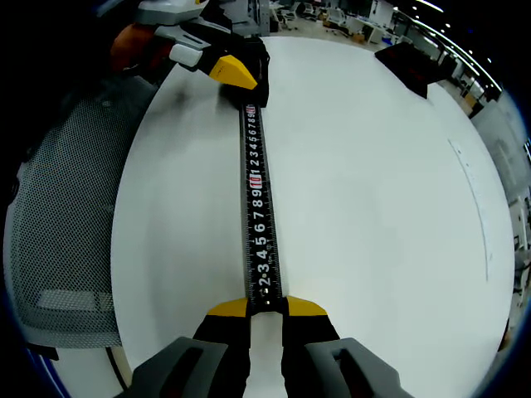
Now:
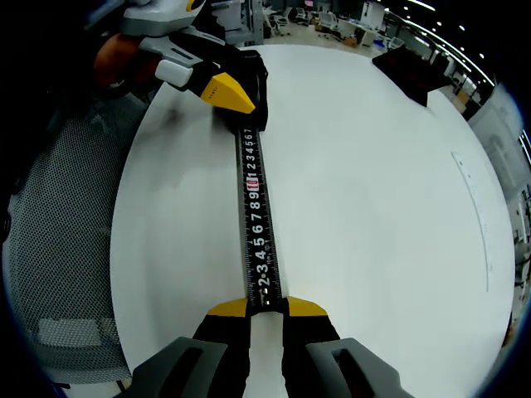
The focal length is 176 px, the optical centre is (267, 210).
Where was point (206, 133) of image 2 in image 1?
[212, 111]
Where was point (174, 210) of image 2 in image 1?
[177, 177]
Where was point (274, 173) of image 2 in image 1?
[274, 146]
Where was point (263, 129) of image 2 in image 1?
[264, 106]
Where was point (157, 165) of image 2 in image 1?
[163, 139]
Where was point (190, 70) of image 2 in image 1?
[200, 52]
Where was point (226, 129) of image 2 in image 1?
[231, 106]
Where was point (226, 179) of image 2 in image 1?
[229, 150]
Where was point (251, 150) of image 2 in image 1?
[253, 124]
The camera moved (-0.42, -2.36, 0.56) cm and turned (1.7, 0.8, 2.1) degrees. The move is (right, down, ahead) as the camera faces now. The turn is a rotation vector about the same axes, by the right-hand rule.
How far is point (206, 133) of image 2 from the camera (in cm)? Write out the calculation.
In image 1: (212, 111)
Lens distortion: too large to triangulate
Depth ≈ 17.6 cm
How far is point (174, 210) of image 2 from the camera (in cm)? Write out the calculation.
In image 1: (177, 177)
Lens distortion: too large to triangulate
Depth ≈ 14.7 cm
